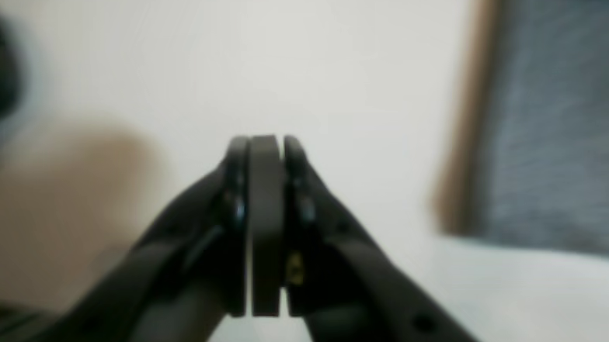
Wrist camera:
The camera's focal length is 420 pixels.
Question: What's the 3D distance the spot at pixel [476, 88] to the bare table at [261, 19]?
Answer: around 9.6 cm

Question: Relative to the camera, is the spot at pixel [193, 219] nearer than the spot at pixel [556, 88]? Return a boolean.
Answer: true

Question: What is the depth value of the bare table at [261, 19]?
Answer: around 19.0 cm

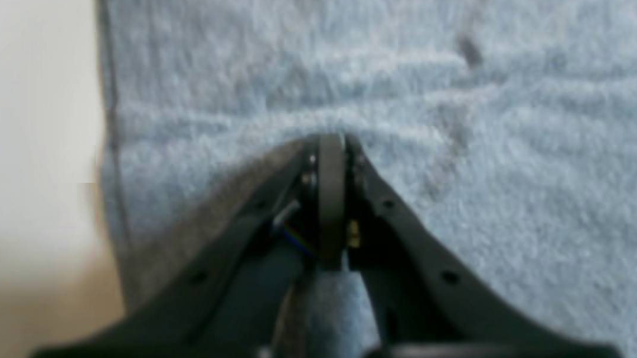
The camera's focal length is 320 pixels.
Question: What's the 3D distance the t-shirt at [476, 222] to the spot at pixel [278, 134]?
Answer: around 9.3 cm

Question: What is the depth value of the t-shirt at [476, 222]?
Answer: around 13.8 cm

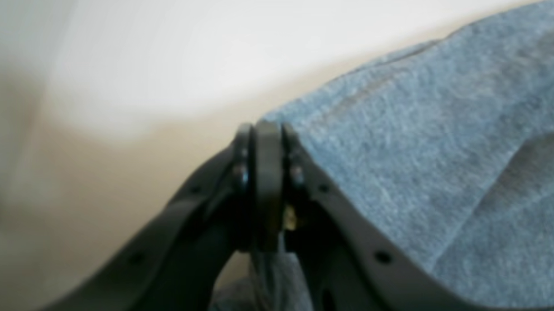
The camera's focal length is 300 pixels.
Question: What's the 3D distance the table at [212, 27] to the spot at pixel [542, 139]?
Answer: around 18.8 cm

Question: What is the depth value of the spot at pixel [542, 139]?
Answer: around 15.8 cm

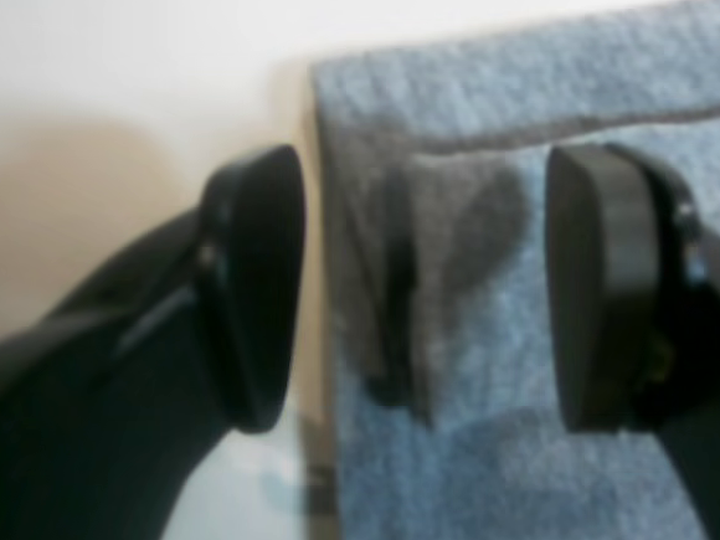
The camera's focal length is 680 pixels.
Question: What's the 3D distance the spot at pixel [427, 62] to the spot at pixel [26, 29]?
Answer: around 10.1 cm

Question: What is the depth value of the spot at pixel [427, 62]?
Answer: around 16.4 cm

